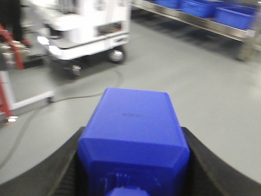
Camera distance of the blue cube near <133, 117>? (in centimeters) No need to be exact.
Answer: around 11 centimetres
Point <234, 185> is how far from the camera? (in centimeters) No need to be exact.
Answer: around 7 centimetres
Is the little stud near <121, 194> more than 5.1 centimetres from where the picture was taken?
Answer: yes
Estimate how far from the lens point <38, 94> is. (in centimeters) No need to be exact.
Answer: around 181 centimetres
